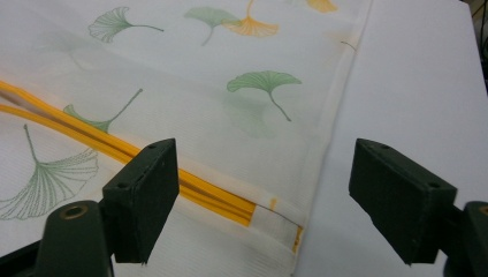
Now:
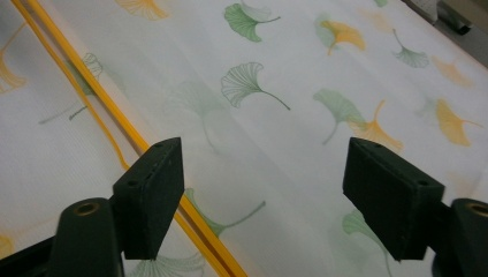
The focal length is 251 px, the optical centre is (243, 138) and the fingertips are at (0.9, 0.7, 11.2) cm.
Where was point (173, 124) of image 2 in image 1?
[40, 66]
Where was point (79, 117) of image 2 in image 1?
out of view
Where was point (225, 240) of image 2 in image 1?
[114, 132]
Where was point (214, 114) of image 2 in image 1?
[84, 50]
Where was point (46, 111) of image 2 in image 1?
out of view
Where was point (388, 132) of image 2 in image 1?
[263, 21]
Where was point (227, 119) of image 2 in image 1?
[99, 52]
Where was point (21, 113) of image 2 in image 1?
out of view
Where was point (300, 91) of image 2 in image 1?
[170, 15]
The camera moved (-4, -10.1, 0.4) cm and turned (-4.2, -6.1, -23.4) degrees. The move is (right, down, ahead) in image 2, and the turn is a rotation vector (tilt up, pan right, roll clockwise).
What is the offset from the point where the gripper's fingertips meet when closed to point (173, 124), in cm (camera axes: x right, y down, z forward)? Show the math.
Match in image 1: (40, 66)
Lens distortion: small
Corrected for the turn = (40, 66) rotated by (4.2, 6.1, 23.4) degrees = (120, -16)
Shift in y = -16 - 124 = -140 px
Pixels from centre = -16 - 138 = -154 px
Depth = (focal length * move down - pixels from centre * move ahead) / shift = (251 * (-10.1) - (-154) * 0.4) / (-140) = (-2535.1 - (-61.6)) / (-140) = -2473.5 / (-140) = 17.7 cm
Right of the camera = (x - centre x) * depth / focal length = (173 - 243) * 17.7 / 251 = -4.9 cm
Down from the camera = (y - centre y) * depth / focal length = (124 - 138) * 17.7 / 251 = -1.0 cm
Offset = (right, down, depth) - fingertips = (-4.9, -1.0, 17.7) - (0.9, 0.7, 11.2) = (-5.8, -1.7, 6.5) cm
Would closing now pinch that exact spot? no
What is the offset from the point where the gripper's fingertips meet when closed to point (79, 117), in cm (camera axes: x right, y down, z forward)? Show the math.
Match in image 1: out of view, so can't triangulate
Estimated depth ≈ 16.2 cm
Right of the camera = (x - centre x) * depth / focal length = (79 - 243) * 16.2 / 251 = -10.6 cm
Down from the camera = (y - centre y) * depth / focal length = (117 - 138) * 16.2 / 251 = -1.4 cm
Offset = (right, down, depth) - fingertips = (-10.6, -1.4, 16.2) - (0.9, 0.7, 11.2) = (-11.5, -2.1, 5.0) cm
Would closing now pinch that exact spot? no
